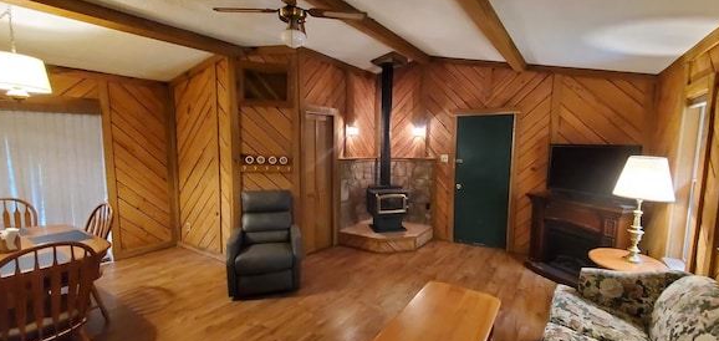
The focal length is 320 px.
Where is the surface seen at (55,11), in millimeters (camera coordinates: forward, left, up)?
(2385, 2218, 1156)

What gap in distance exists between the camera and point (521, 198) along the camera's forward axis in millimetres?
4293

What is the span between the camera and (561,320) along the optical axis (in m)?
1.89

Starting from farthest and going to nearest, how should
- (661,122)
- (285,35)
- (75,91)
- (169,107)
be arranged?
1. (169,107)
2. (75,91)
3. (661,122)
4. (285,35)

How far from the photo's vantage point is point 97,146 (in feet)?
13.1

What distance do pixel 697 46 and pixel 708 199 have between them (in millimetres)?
1234

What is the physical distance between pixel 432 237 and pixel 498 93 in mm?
2327

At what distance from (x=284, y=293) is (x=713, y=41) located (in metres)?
3.93

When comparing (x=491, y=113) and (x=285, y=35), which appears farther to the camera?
(x=491, y=113)

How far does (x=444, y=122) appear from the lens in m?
4.84

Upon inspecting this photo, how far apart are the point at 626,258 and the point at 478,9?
2273 mm

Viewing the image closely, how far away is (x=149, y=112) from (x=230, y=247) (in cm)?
260

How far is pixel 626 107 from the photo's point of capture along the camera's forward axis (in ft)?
11.7

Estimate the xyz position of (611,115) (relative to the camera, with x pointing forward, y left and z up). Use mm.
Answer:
(3649, -2949, 643)

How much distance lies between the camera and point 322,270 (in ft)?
12.1

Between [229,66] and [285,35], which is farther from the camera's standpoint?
[229,66]

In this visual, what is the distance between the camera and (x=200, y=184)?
4241mm

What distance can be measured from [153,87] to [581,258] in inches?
228

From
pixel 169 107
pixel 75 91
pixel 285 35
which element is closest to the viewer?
pixel 285 35

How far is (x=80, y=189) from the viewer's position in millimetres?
3910

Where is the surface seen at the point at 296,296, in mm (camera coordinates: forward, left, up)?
(3051, 604, -1227)

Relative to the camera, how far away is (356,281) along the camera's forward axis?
340 centimetres
